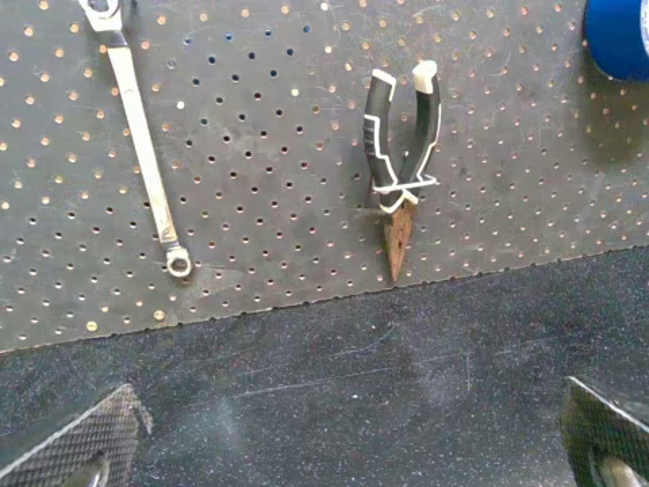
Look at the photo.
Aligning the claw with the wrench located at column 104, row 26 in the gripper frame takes 14.6 cm left and 7.5 cm up.
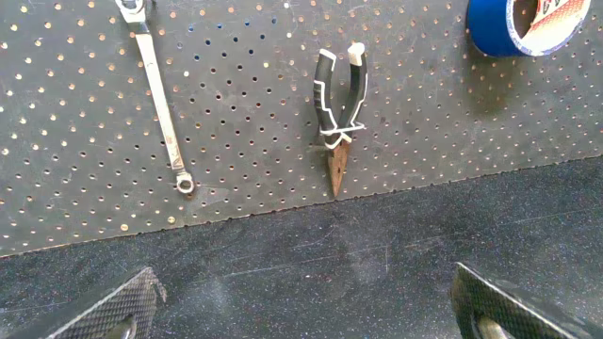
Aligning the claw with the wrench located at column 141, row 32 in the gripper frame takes 14.8 cm left and 6.4 cm up.
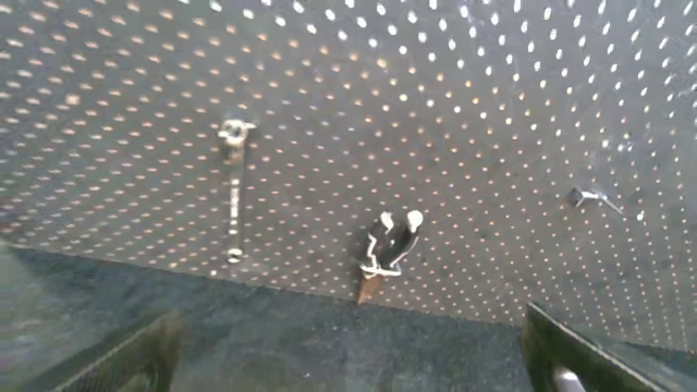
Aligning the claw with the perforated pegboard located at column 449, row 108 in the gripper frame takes 8.1 cm right and 0.4 cm up.
